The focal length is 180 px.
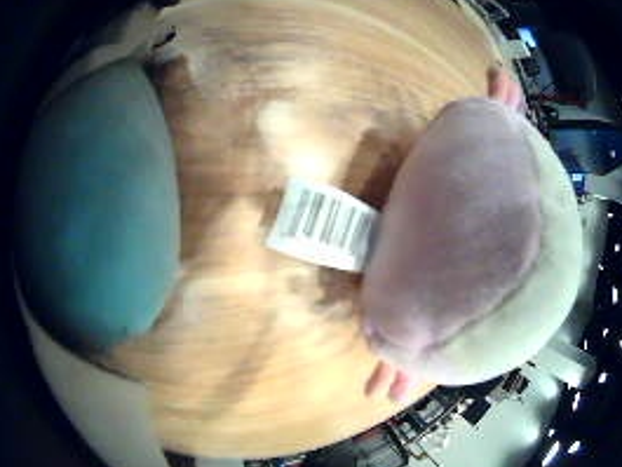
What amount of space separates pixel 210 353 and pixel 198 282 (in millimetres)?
46

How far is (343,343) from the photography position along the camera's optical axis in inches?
4.15

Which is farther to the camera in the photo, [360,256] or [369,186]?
[369,186]

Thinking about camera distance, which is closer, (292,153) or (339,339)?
(292,153)

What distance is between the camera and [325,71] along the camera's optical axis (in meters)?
0.065

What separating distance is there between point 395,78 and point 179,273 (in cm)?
15.5

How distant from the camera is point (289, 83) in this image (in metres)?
0.063

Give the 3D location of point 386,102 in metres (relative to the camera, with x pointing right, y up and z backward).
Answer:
(0.040, 0.073, -0.077)

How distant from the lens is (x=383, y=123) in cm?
7.9

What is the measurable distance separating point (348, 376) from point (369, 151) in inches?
6.47

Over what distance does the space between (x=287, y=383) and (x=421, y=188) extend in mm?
141

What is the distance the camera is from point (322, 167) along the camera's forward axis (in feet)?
0.251

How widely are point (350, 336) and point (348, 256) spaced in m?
0.075

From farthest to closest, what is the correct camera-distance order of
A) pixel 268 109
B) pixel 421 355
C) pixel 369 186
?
pixel 369 186, pixel 268 109, pixel 421 355

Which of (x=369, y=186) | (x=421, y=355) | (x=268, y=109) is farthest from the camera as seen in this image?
(x=369, y=186)

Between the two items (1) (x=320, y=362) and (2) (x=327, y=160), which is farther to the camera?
(1) (x=320, y=362)

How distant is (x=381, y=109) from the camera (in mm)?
77

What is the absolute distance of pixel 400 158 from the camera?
0.285ft

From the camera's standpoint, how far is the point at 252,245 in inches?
2.98

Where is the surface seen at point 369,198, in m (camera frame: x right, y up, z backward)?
(0.030, 0.018, -0.087)

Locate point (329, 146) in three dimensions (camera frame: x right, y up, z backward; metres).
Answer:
(0.008, 0.040, -0.075)

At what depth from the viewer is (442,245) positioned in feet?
0.125

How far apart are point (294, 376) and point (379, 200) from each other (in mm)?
126
